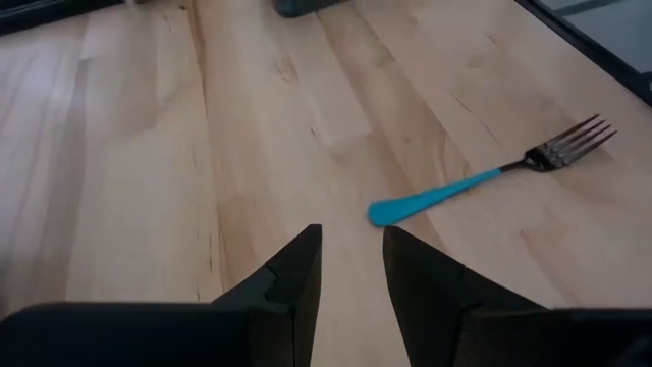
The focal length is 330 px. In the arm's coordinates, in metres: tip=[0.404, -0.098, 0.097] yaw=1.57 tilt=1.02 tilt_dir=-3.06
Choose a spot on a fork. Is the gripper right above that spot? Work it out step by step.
Fork: pixel (551, 156)
Going straight down, the gripper lands at: (370, 327)
Gap right in the picture ≈ 0.138 m
Gap up in the picture ≈ 0.108 m
Picture right, in the arm's axes = (cos(yaw), sin(yaw)) = (cos(1.57), sin(1.57)) = (0.001, 1.000)
Picture up, in the arm's axes = (-sin(yaw), cos(yaw)) = (-1.000, 0.001)
Move = gap right × picture right + gap up × picture up = 0.138 × (0.001, 1.000) + 0.108 × (-1.000, 0.001) = (-0.108, 0.138) m
New position = tip + move = (0.404, -0.098) + (-0.108, 0.138) = (0.296, 0.040) m
Distance to move = √((-0.108)² + 0.138²) = 0.175 m
Lined up (within 0.02 m)? 0.175 ≥ 0.02, so no
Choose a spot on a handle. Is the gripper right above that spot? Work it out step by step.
Handle: pixel (388, 212)
Going straight down, the gripper lands at: (370, 327)
Gap right in the picture ≈ 0.018 m
Gap up in the picture ≈ 0.072 m
Picture right, in the arm's axes = (cos(yaw), sin(yaw)) = (cos(1.57), sin(1.57)) = (0.001, 1.000)
Picture up, in the arm's axes = (-sin(yaw), cos(yaw)) = (-1.000, 0.001)
Move = gap right × picture right + gap up × picture up = 0.018 × (0.001, 1.000) + 0.072 × (-1.000, 0.001) = (-0.072, 0.018) m
New position = tip + move = (0.404, -0.098) + (-0.072, 0.018) = (0.332, -0.080) m
Distance to move = √((-0.072)² + 0.018²) = 0.074 m
Lined up (within 0.02 m)? 0.074 ≥ 0.02, so no
